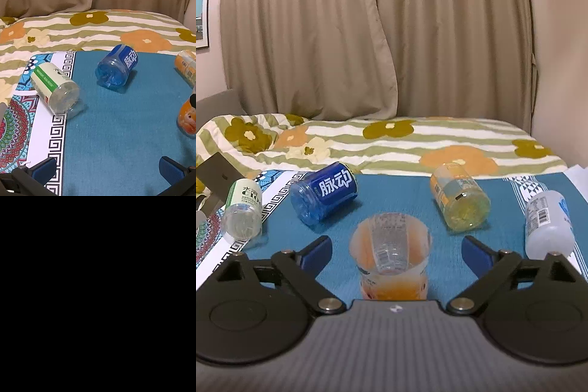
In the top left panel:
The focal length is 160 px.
Which is the closer of the two, the green-labelled cup at 55,87 or the teal mat at 110,123?
1. the teal mat
2. the green-labelled cup
Answer:
2. the green-labelled cup
Give your best guess for how wide the blue cup at 118,68 is.
1. 0.264 metres
2. 0.123 metres
3. 0.057 metres
Answer:
3. 0.057 metres
Depth of the blue cup at 118,68 from the viewer?
1. 0.439 metres
2. 0.170 metres
3. 0.705 metres
4. 0.273 metres
Answer:
4. 0.273 metres
How far from the green-labelled cup at 55,87 is the flower-print quilt at 89,29?
1. 0.775 metres
2. 0.290 metres
3. 0.177 metres
4. 0.474 metres
Answer:
1. 0.775 metres
How far is the flower-print quilt at 89,29 from me, looking through this camera?
1. 0.528 metres
2. 0.830 metres
Answer:
2. 0.830 metres
